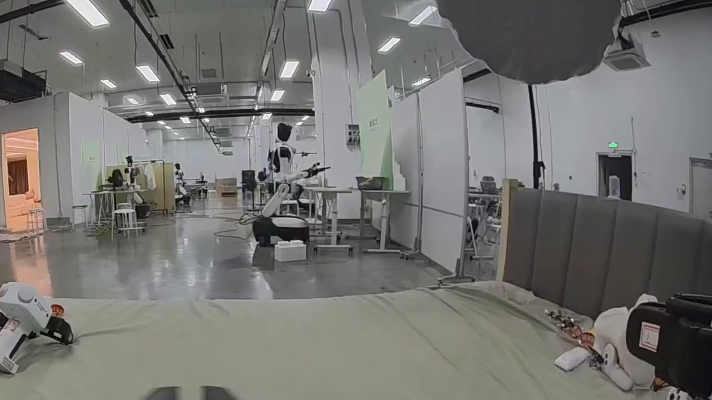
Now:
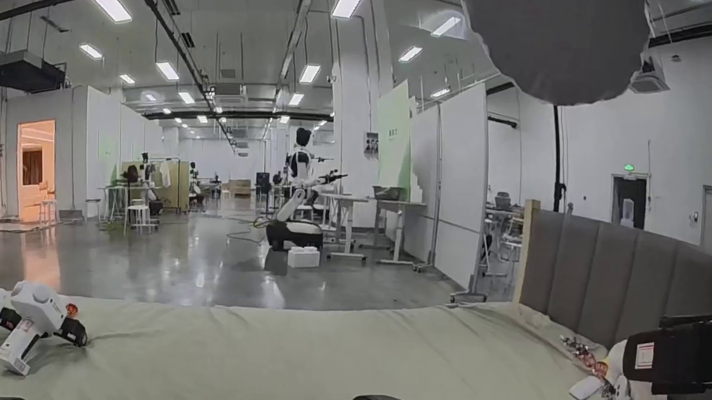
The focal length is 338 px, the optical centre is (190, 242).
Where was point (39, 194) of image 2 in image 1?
[25, 203]
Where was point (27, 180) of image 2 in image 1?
[13, 190]
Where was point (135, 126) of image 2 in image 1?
[118, 130]
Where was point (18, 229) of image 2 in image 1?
[7, 239]
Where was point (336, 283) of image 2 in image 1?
[324, 275]
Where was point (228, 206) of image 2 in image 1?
[215, 205]
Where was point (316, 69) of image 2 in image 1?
[295, 64]
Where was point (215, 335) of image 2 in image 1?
[198, 326]
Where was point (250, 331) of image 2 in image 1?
[233, 321]
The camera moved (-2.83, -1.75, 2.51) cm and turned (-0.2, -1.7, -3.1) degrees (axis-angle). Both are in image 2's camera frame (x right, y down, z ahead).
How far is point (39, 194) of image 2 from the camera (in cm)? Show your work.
Same point in image 1: (25, 203)
Lens distortion: too large to triangulate
Depth: about 708.2 cm
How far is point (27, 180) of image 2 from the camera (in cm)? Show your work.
Same point in image 1: (13, 190)
Lens distortion: too large to triangulate
Depth: about 706.7 cm
